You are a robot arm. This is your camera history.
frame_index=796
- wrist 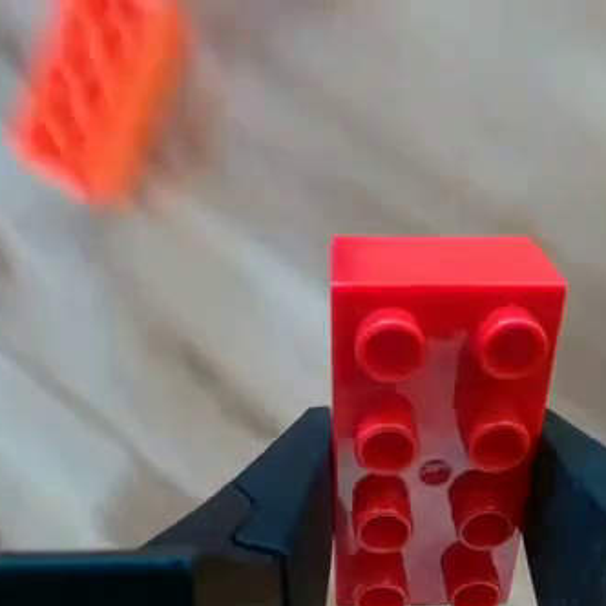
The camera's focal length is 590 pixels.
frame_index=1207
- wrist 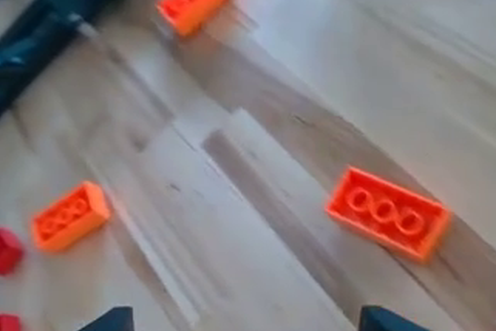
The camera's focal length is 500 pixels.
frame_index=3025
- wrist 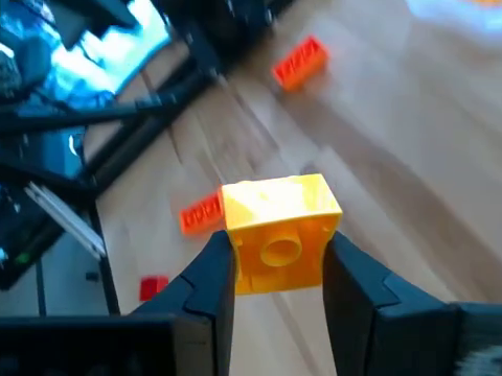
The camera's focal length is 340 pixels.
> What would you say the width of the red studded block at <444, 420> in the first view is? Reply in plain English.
The physical width of the red studded block at <444, 420> in the first view comes out to 29 millimetres.
